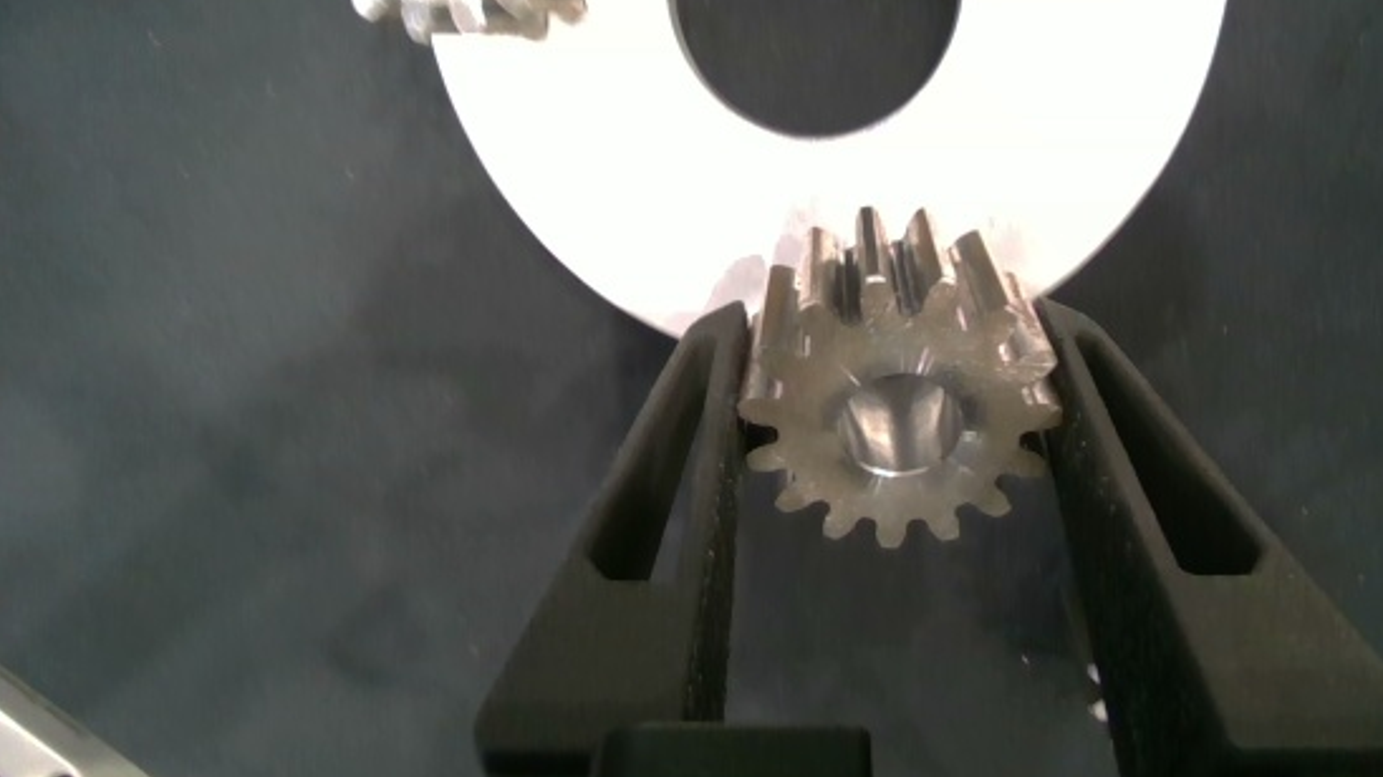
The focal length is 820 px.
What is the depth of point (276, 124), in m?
0.161
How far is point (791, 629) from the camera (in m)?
0.196
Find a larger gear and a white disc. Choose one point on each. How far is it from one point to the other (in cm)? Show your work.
Larger gear: at (904, 362), depth ≈ 10.1 cm
White disc: at (662, 190), depth ≈ 15.1 cm
Difference across the image ≈ 5.0 cm
Depth difference = 15.1 - 10.1 = 5.0 cm
Straight-line distance = √(difference across the image² + depth difference²) = √(5.0² + 5.0²) = 7.1 cm
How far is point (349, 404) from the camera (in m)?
0.183
